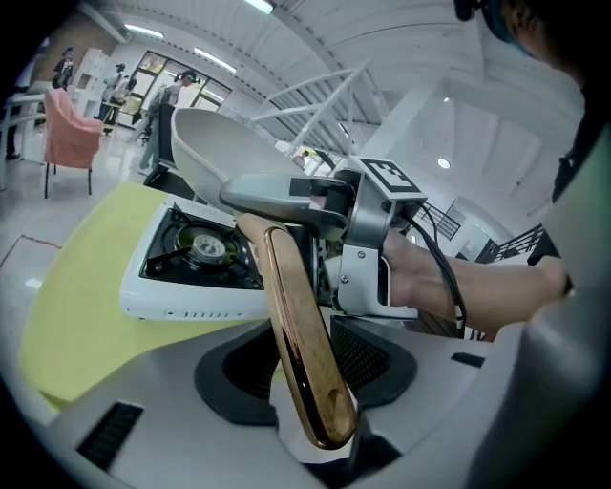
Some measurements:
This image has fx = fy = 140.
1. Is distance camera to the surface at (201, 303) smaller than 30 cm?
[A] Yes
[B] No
A
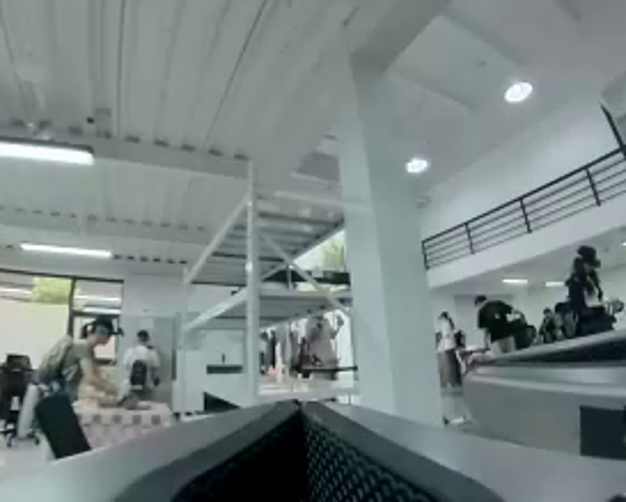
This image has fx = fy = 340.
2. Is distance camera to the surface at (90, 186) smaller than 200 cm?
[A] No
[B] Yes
A
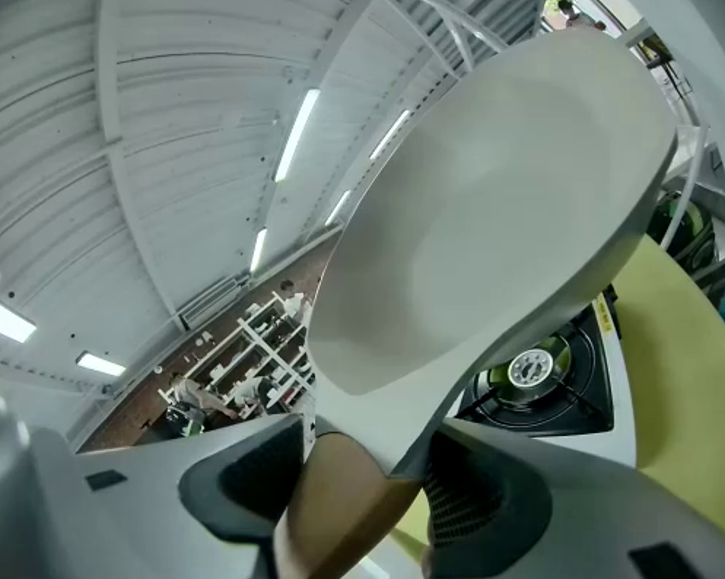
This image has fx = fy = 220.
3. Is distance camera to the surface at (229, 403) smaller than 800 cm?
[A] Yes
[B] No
A
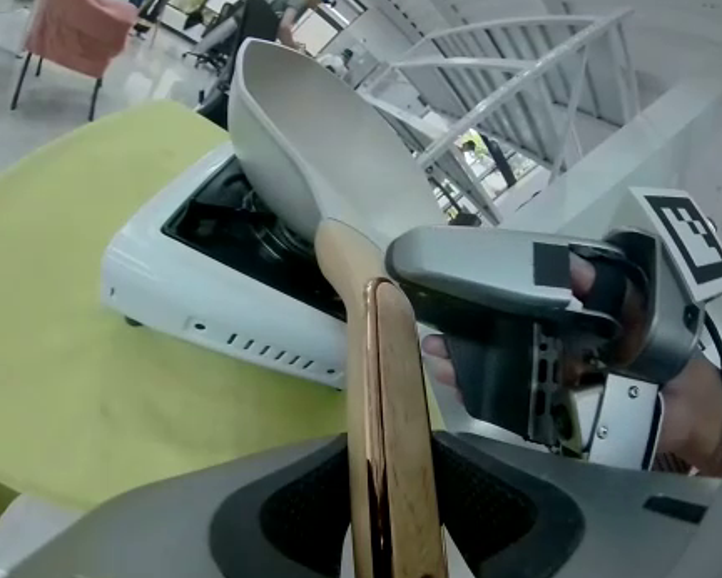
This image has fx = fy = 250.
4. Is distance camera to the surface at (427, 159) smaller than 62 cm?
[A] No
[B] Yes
A
